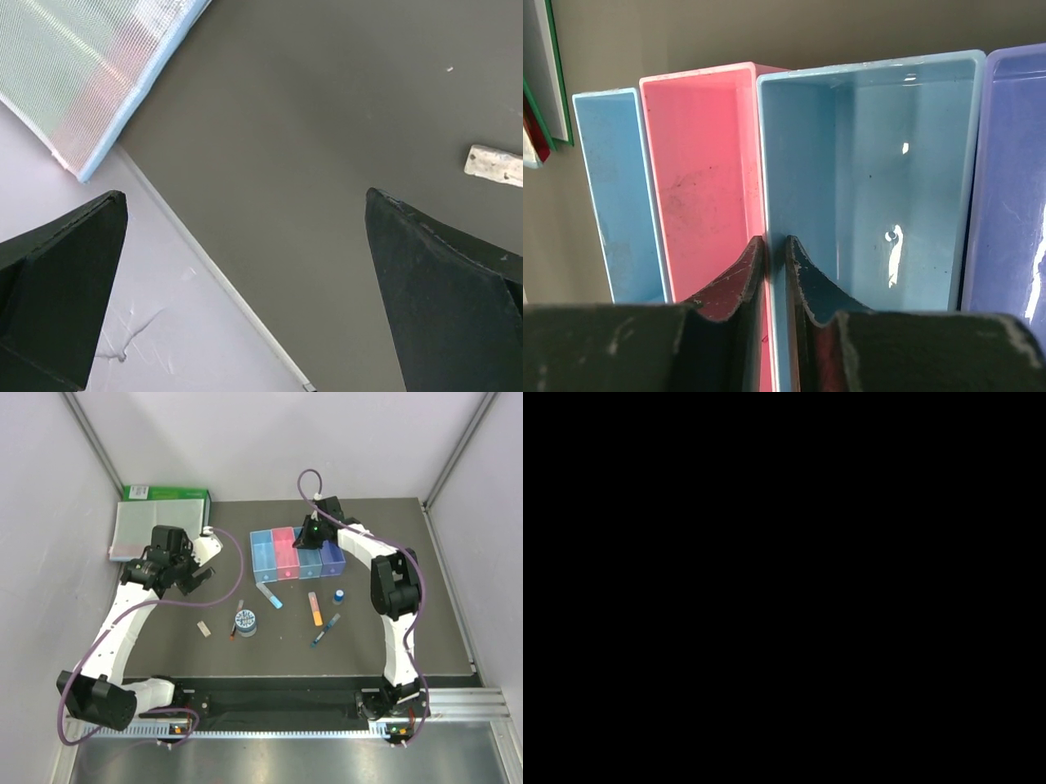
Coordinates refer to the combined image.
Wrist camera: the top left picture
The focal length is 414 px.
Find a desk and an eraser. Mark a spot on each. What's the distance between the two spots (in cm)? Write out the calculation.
Desk: at (341, 52), depth ≈ 32.8 cm
Eraser: at (514, 169), depth ≈ 27.8 cm
Gap in the image plane ≈ 13.9 cm
Depth gap = 32.8 − 27.8 = 5.0 cm
Total distance = √(gap in the image plane² + depth gap²) = √(13.9² + 5.0²) = 14.8 cm
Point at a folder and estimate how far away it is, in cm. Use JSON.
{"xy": [77, 19], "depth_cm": 40.6}
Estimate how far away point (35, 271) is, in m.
0.087
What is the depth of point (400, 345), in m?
0.114
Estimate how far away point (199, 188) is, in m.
0.452
